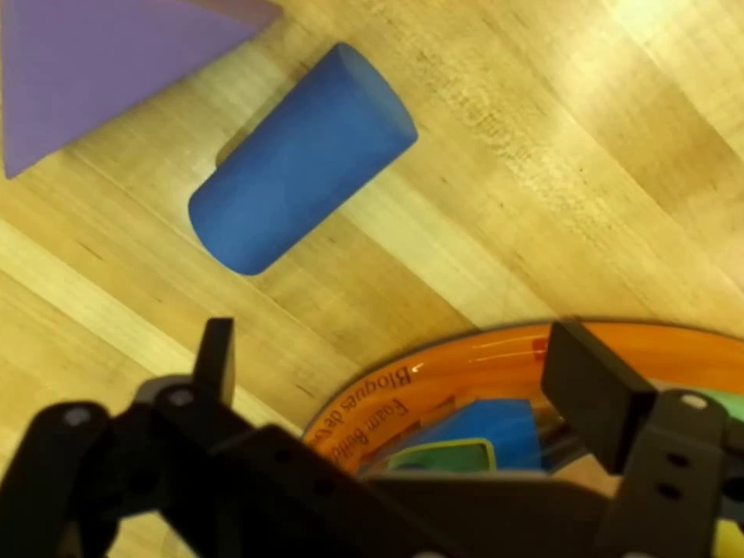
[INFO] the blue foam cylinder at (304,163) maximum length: 8.1 cm
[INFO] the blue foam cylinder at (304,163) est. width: 3.8 cm
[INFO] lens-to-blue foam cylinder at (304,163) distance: 17.6 cm
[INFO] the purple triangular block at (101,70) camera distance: 16.9 cm
